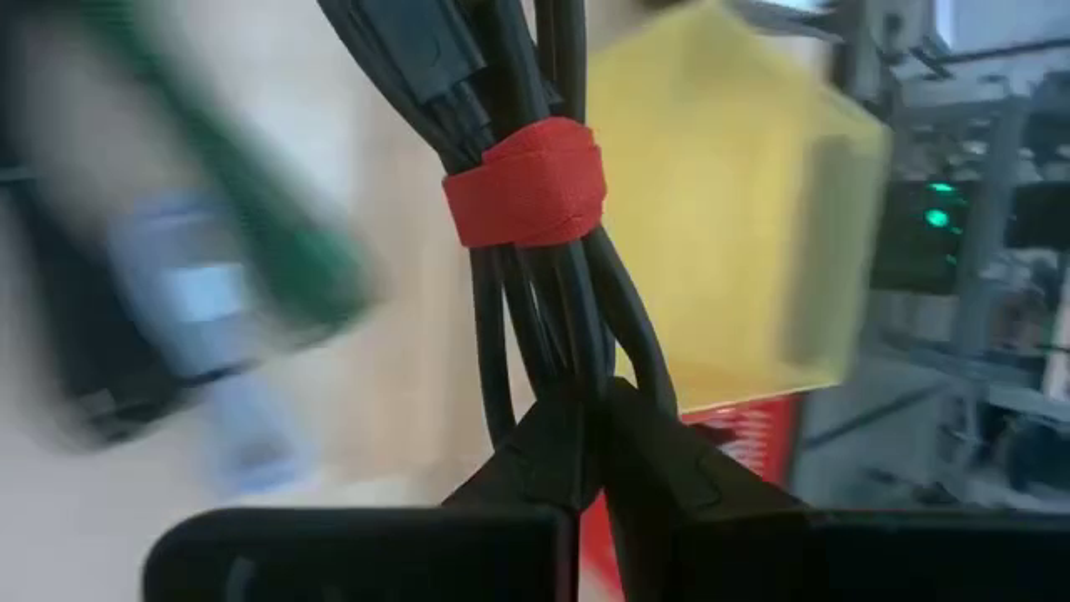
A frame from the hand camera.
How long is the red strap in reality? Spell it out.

Three centimetres.

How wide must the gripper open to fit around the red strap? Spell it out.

Two centimetres.

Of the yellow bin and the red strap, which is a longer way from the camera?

The yellow bin.

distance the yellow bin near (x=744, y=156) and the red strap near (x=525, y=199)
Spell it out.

Thirty-five centimetres.

